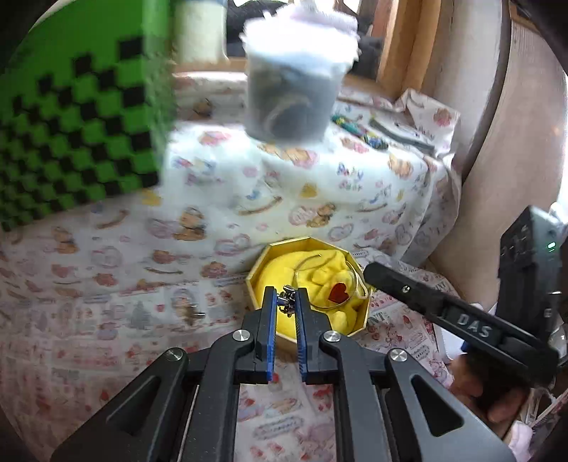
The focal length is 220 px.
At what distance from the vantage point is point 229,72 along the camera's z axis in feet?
0.63

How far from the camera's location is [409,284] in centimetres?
12.5

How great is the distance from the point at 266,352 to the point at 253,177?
0.12 m

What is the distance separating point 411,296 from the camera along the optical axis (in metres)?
0.12

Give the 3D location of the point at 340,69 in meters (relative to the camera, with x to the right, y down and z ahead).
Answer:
(0.044, -0.128, 0.125)

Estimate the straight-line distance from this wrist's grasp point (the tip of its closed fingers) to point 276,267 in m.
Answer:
0.09

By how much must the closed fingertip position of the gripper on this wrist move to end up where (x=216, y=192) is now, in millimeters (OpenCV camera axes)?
(-50, -69, 27)

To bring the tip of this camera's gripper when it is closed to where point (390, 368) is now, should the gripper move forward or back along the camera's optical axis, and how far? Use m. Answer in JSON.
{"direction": "back", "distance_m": 0.072}

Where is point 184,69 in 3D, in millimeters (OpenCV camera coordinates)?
(-108, -184, 168)

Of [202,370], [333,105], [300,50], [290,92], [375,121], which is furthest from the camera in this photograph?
[375,121]

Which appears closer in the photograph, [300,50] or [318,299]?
[300,50]

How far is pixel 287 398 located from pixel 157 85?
25.3 cm

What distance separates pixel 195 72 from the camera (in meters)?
0.17

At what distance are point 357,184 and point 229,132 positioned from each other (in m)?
0.13

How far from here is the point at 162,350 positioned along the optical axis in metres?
0.17

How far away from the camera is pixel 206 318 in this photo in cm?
20.1

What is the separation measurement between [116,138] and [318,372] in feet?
0.46

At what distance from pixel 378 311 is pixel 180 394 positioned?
0.23 metres

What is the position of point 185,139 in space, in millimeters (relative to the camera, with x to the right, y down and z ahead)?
(-81, -82, 156)

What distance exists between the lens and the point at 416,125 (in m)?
0.27

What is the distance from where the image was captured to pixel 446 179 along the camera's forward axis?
24.0cm

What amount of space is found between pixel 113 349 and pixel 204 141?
220mm

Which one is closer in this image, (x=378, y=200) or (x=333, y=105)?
(x=333, y=105)

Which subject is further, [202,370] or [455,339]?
[455,339]

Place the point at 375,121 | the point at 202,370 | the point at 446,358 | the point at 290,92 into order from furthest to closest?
the point at 375,121 → the point at 446,358 → the point at 290,92 → the point at 202,370

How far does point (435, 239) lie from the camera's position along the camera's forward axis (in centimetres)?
32.6

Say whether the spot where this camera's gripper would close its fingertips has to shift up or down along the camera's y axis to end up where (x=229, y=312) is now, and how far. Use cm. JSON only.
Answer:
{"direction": "down", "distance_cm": 4.2}
